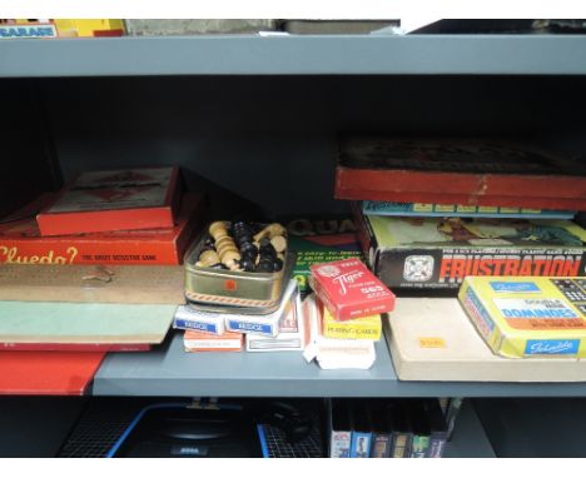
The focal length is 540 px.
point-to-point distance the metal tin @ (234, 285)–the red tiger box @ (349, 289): 0.130 m.
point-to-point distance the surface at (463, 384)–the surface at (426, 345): 0.057 m.
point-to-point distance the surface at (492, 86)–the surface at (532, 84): 0.061 m.
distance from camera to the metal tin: 0.612 m.
